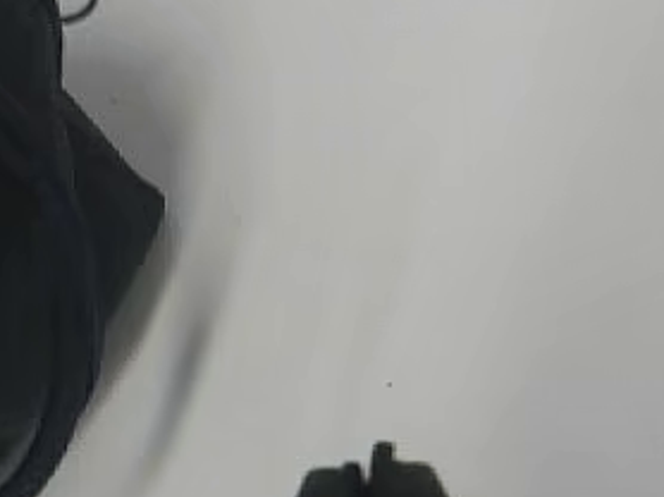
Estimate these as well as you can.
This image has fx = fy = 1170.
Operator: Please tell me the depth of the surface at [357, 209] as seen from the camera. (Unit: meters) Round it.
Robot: 0.50 m.
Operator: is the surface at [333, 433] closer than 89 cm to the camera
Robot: Yes.
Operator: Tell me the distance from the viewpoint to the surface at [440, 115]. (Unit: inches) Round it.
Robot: 20 in.
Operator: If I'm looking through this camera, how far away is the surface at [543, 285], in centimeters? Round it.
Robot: 47 cm.
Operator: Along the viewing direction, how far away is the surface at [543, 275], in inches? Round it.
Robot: 19 in.
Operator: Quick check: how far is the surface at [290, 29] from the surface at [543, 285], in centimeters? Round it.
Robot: 17 cm.
